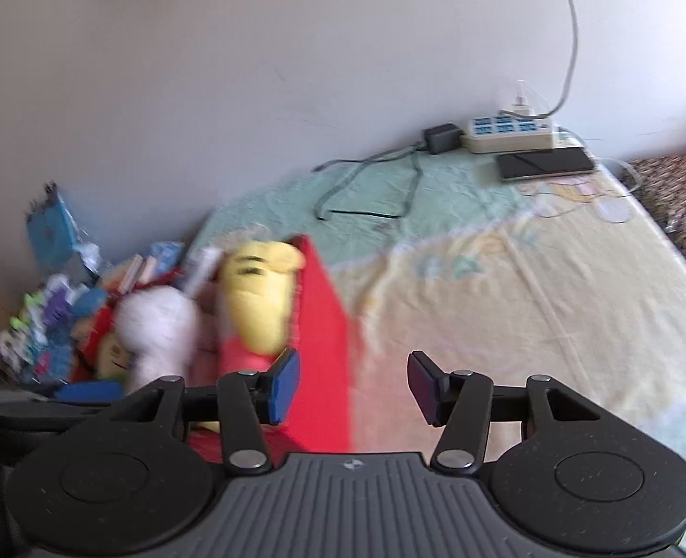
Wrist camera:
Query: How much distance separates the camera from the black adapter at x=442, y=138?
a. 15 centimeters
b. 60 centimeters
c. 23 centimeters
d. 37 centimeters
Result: b
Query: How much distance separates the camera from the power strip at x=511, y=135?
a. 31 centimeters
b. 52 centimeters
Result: b
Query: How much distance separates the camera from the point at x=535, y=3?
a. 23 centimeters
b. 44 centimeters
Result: b
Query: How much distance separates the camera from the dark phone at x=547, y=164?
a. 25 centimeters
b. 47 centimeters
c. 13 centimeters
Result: b
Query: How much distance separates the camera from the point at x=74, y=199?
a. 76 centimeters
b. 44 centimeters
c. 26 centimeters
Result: a
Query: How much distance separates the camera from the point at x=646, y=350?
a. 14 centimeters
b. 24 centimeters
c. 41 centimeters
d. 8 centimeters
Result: b
